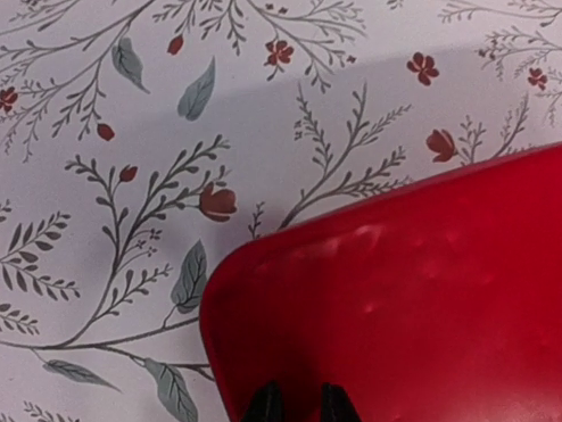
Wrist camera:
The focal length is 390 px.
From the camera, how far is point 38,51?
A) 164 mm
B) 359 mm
A
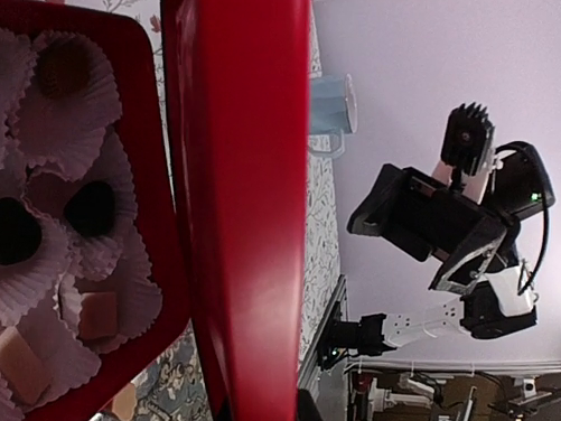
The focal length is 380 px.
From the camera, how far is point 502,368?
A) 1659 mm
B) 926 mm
B
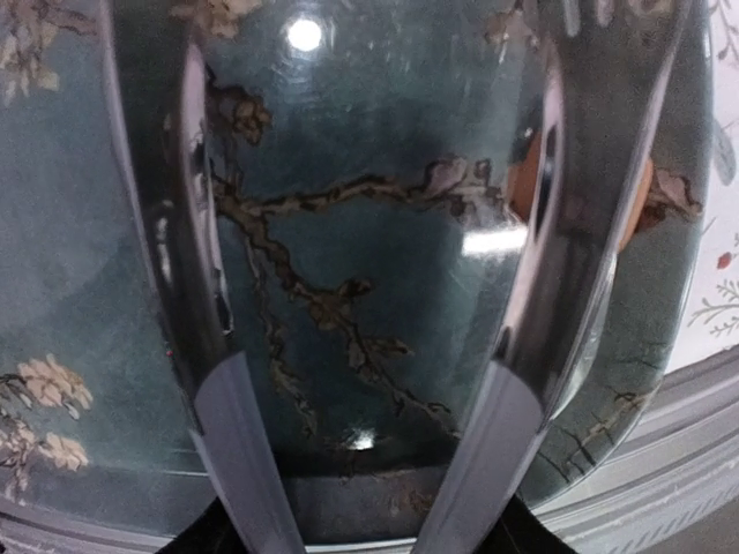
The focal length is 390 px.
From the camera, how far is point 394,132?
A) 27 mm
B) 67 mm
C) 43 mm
B
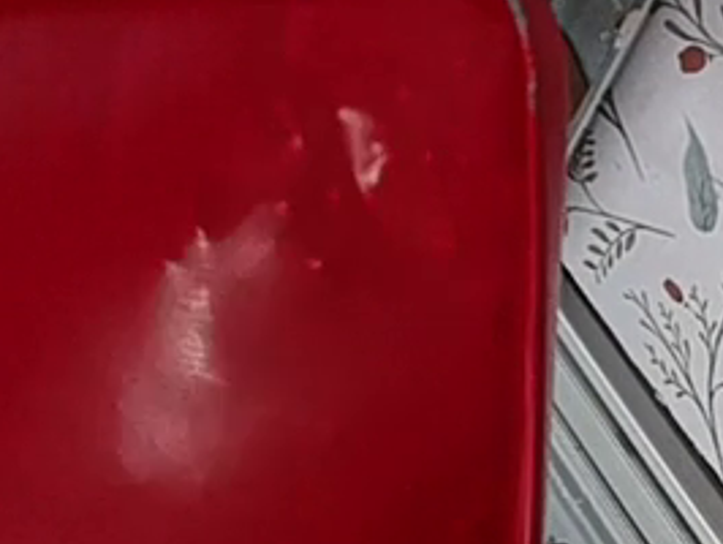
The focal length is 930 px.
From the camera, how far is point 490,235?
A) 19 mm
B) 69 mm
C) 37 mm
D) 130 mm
D
